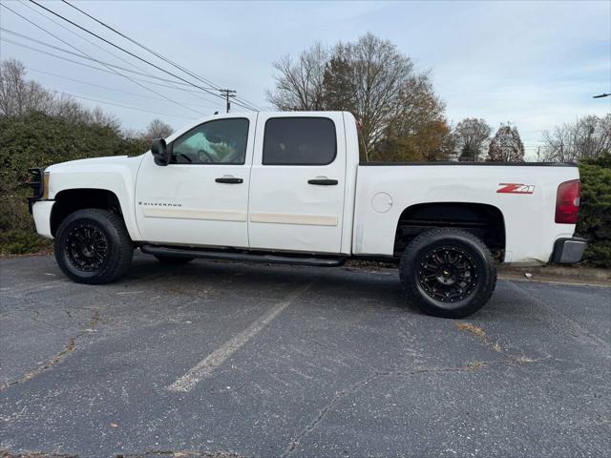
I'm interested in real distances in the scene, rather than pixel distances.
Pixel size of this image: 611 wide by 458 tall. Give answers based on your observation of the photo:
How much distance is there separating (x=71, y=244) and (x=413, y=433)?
4.62 meters

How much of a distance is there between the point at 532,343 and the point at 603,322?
140 centimetres

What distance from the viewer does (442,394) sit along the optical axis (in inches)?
109

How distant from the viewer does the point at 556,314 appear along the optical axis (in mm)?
4707

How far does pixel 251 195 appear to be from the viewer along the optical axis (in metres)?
4.55

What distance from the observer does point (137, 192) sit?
4914 mm

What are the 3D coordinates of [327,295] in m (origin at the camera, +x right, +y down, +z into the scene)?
(0.27, 0.79, 5.11)

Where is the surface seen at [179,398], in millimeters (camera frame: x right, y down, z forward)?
(-767, 1035, 2605)

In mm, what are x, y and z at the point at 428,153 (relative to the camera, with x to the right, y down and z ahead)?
(11665, -7217, 40562)

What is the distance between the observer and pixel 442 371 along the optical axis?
10.1ft

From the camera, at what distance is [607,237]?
666 centimetres

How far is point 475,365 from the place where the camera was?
3.21 meters

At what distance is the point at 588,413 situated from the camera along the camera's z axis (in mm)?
2598

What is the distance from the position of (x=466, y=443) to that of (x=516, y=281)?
4710 millimetres

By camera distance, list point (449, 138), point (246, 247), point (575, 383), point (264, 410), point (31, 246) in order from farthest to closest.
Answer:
point (449, 138)
point (31, 246)
point (246, 247)
point (575, 383)
point (264, 410)

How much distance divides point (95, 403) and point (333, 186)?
9.18ft

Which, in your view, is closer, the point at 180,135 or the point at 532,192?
the point at 532,192

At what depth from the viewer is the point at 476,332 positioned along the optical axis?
3.93 meters

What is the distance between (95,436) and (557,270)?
6814mm

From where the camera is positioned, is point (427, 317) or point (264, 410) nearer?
point (264, 410)

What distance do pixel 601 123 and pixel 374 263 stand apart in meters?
50.1

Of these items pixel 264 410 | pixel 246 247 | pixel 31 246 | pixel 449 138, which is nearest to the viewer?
pixel 264 410

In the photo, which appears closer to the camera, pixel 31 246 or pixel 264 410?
pixel 264 410
